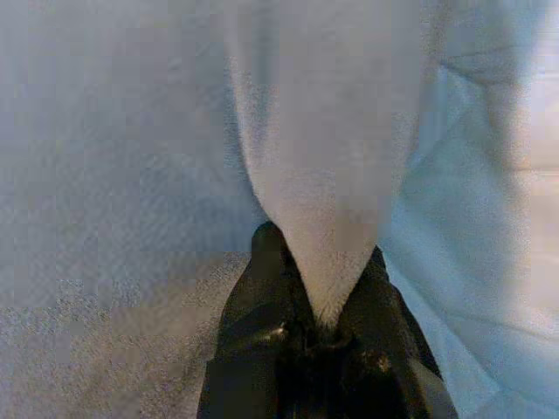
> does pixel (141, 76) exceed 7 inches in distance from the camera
No.
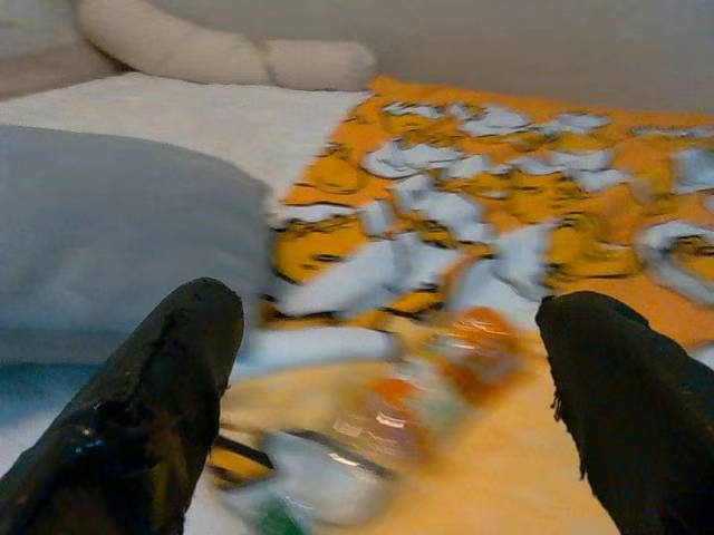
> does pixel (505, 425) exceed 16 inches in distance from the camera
No.
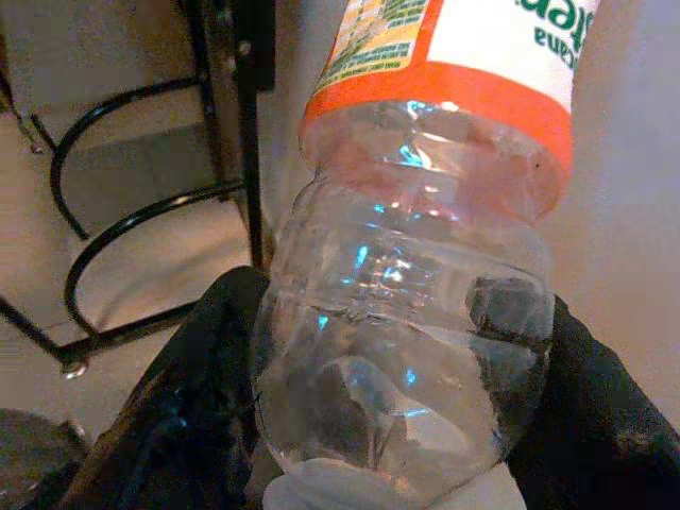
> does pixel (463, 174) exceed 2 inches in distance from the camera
Yes.
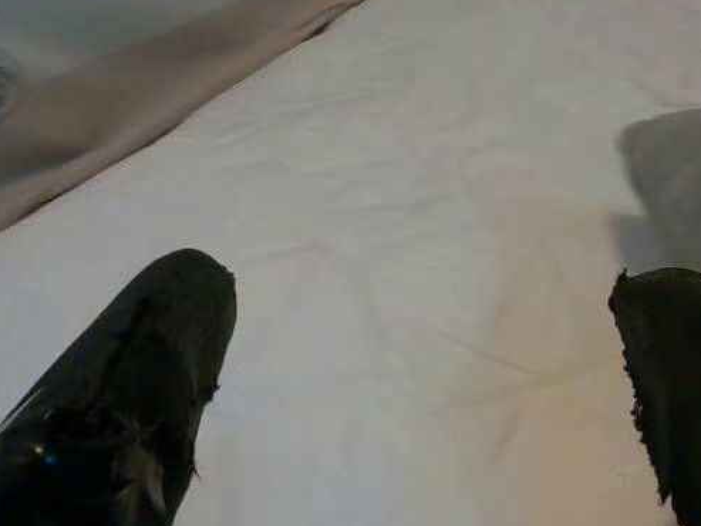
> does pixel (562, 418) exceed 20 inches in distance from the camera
No.
